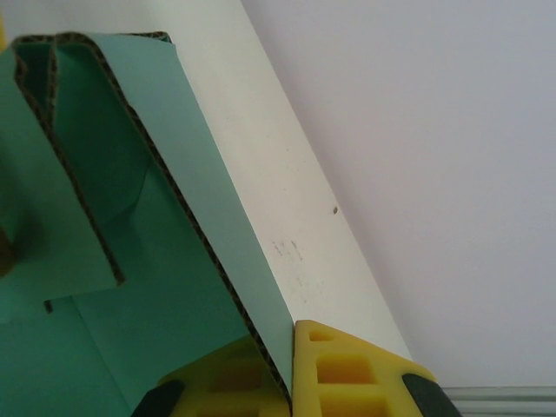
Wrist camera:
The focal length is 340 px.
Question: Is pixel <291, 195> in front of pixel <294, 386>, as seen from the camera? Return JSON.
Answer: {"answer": false}

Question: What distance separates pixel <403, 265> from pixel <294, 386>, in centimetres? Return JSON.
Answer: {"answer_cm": 38.2}

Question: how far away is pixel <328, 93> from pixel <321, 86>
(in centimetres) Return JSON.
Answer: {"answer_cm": 1.1}

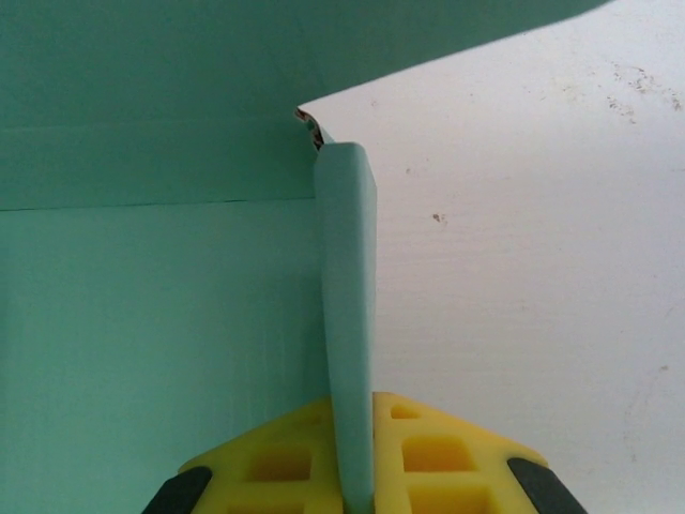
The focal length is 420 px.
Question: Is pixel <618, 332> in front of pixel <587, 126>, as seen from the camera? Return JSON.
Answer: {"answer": true}

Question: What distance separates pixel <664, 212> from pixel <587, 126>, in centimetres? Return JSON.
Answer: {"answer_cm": 4.1}

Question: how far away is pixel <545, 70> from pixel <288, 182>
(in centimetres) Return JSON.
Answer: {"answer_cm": 11.3}

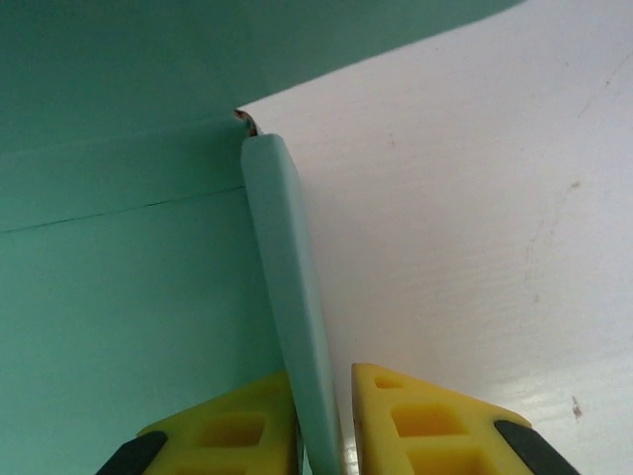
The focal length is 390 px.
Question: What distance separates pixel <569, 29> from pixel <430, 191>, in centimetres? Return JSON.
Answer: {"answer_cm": 5.2}

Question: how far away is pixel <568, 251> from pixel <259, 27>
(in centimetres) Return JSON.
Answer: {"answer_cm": 9.5}

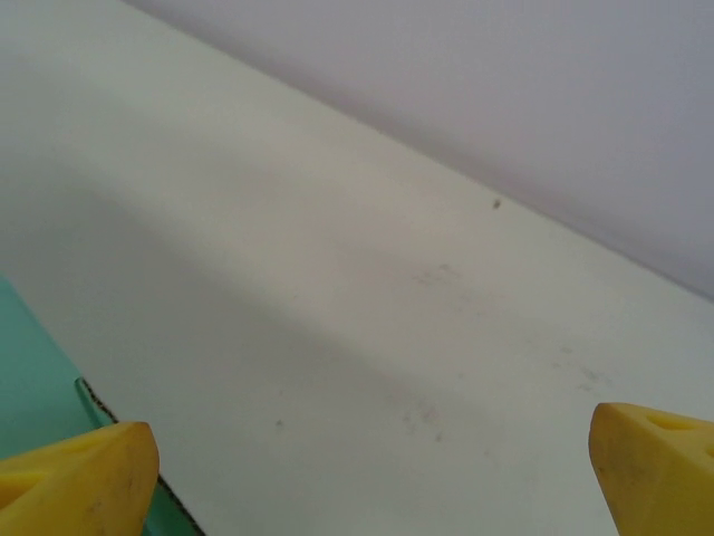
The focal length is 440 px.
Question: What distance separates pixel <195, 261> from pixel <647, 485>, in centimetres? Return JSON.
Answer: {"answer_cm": 29.3}

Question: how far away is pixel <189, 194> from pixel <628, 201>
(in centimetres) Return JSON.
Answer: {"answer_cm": 40.4}

